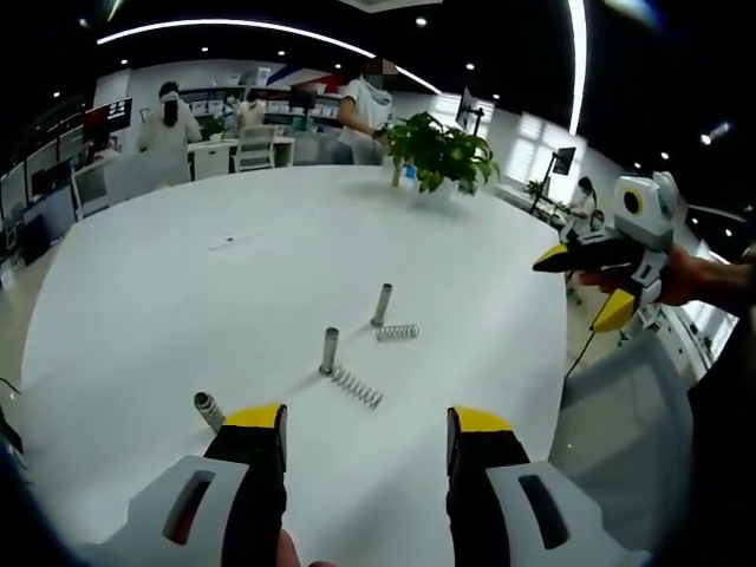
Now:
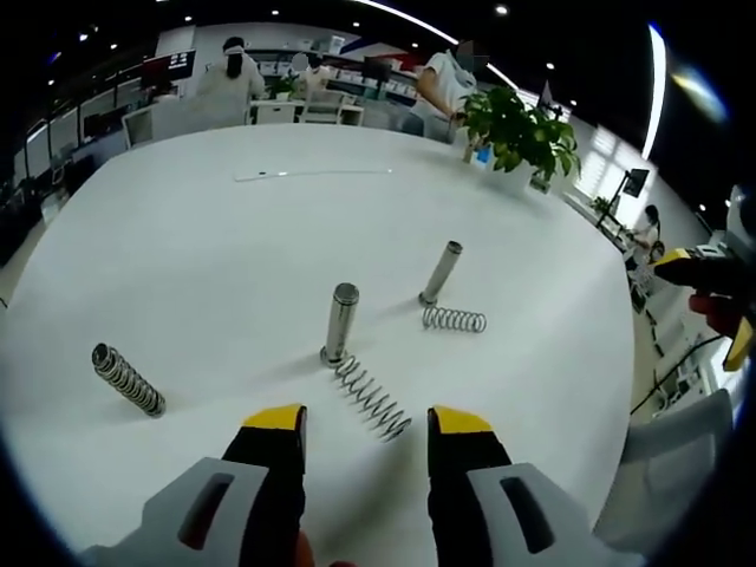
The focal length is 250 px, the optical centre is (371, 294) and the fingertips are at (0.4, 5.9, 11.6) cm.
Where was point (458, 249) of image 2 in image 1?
[390, 288]
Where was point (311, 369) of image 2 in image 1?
[314, 380]
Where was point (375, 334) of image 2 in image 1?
[347, 352]
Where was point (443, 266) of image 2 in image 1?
[382, 300]
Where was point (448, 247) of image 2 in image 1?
[383, 289]
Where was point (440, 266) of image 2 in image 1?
[380, 300]
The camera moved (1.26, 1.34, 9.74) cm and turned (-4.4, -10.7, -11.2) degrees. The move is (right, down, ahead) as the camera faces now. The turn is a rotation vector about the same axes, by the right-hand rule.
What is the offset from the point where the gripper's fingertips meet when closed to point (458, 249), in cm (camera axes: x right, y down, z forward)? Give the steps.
In image 1: (390, 288)
Lens distortion: too large to triangulate
Estimated depth: about 16.6 cm
Right of the camera: about 6.1 cm
Down from the camera: about -3.2 cm
Offset = (right, down, depth) - fingertips = (6.1, -3.2, 16.6) - (0.4, 5.9, 11.6) = (5.7, -9.1, 5.0) cm
Between the fingers? no
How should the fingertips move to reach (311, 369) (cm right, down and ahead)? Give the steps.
In image 1: (314, 380)
Lens distortion: too large to triangulate
Estimated depth: about 14.1 cm
Right of the camera: about -3.6 cm
Down from the camera: about 4.4 cm
Offset = (right, down, depth) - fingertips = (-3.6, 4.4, 14.1) - (0.4, 5.9, 11.6) = (-4.0, -1.5, 2.5) cm
Between the fingers? no
